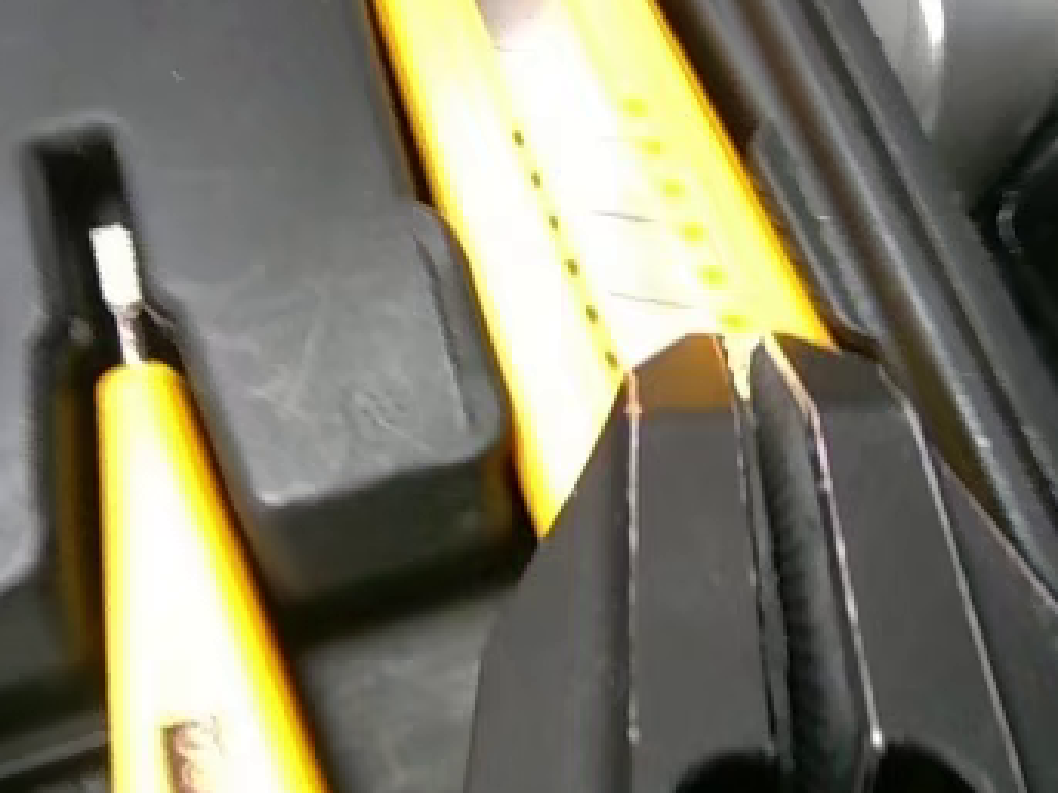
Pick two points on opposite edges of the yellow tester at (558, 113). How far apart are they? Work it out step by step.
Actual size ≈ 2.8 cm
Edges: (431, 177), (679, 53)
Size in pixels = √((679 - 431)² + (177 - 53)²) = 277 px
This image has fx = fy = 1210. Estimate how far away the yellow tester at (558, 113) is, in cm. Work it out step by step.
Distance = focal length · actual size / size in pixels = 1210 · 2.8 / 277 = 12.2 cm
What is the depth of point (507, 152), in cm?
11.3
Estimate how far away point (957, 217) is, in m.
0.107
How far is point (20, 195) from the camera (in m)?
0.106
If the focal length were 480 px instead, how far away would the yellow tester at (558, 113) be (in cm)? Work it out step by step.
Distance = focal length · actual size / size in pixels = 480 · 2.8 / 277 = 4.9 cm
